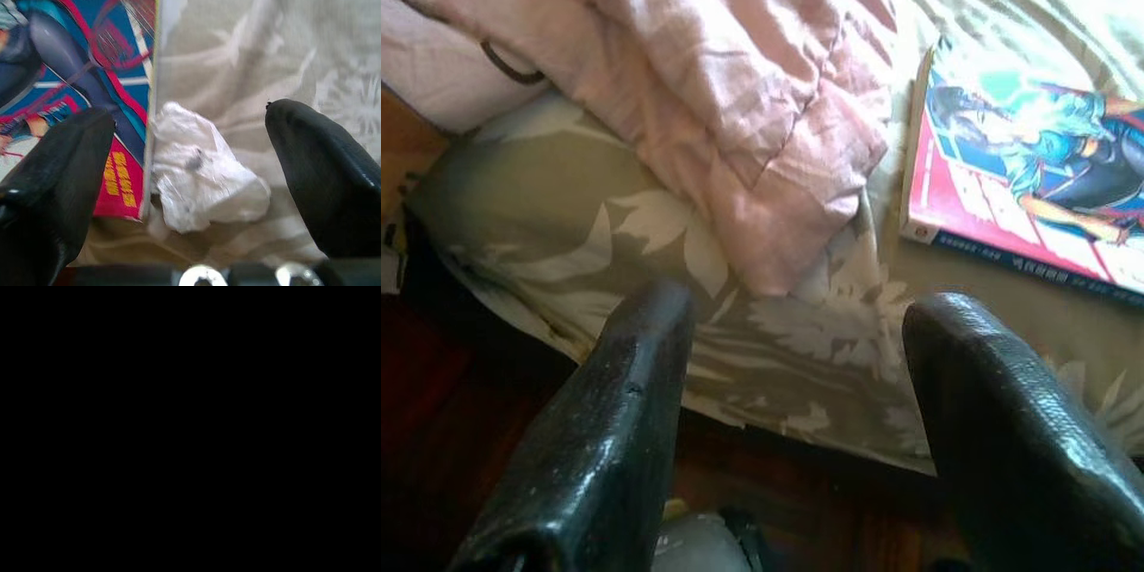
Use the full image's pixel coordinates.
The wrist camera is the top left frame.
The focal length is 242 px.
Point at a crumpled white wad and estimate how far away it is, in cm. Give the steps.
Pixel: (202, 175)
Edges: (198, 113), (218, 221)
Span in the image = sqrt((218 - 198)**2 + (221 - 113)**2) = 110 px
True span ~ 5.4 cm
Distance = focal length * true span / span in the image = 242 * 5.4 / 110 = 11.9 cm
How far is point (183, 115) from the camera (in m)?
0.126
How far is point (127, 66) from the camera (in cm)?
13.2
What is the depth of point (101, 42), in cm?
13.6
